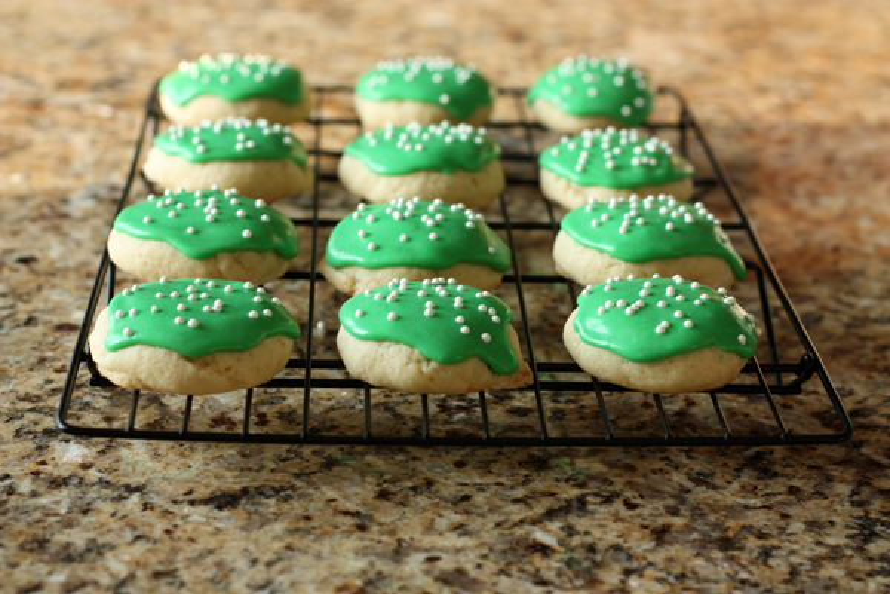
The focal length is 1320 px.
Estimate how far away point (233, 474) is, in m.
0.415
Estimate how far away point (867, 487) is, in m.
0.424
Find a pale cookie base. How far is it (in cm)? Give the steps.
Position in the image: (187, 369)
Edges: (95, 361), (282, 369)
Span in the image = √((282 − 95)² + (369 − 361)²) = 187 px
True span ≈ 6.0 cm
Depth = focal length × true span / span in the image = 1320 × 6.0 / 187 = 42.4 cm
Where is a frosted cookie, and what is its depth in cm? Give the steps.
Position in the image: (193, 336)
Edges: (89, 340), (298, 333)
Span in the image = √((298 − 89)² + (340 − 333)²) = 209 px
True span ≈ 6.8 cm
Depth = focal length × true span / span in the image = 1320 × 6.8 / 209 = 42.9 cm
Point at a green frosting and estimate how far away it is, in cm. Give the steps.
Position in the image: (196, 317)
Edges: (109, 317), (292, 318)
Span in the image = √((292 − 109)² + (318 − 317)²) = 183 px
True span ≈ 6.0 cm
Depth = focal length × true span / span in the image = 1320 × 6.0 / 183 = 43.3 cm
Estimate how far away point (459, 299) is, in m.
0.446
